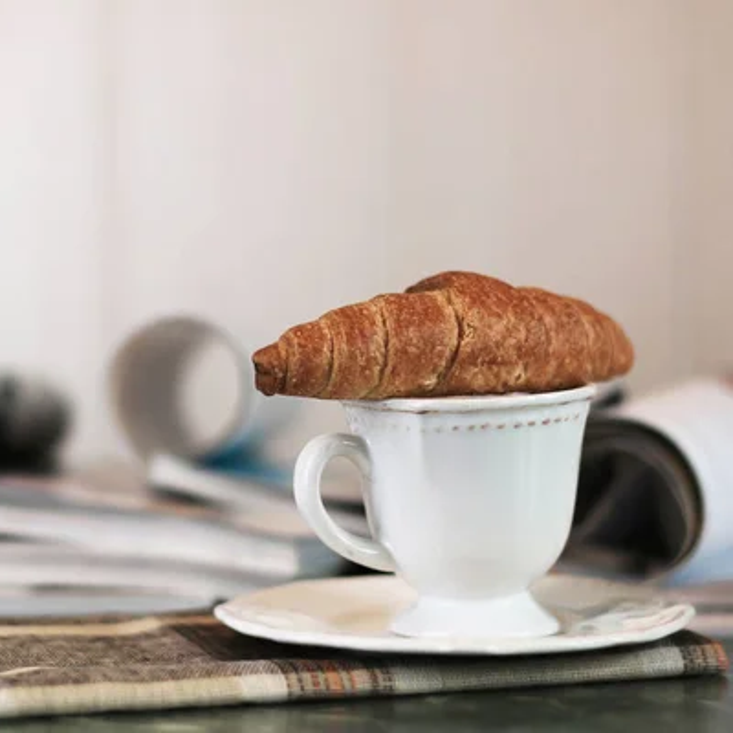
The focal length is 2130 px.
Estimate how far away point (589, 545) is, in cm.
93.1
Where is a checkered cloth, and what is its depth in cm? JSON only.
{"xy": [101, 671], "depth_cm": 68.3}
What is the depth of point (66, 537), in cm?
89.6
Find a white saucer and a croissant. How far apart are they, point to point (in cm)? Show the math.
White saucer: pixel (391, 594), depth ≈ 78.4 cm
Croissant: pixel (448, 345), depth ≈ 68.0 cm
Offset in the image plane ≈ 9.1 cm
Depth offset = 78.4 - 68.0 = 10.4 cm
Straight-line distance = sqrt(offset in the image plane^2 + depth offset^2) = sqrt(9.1^2 + 10.4^2) = 13.8 cm
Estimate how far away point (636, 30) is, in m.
1.426
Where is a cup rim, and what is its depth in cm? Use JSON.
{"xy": [475, 402], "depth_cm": 68.4}
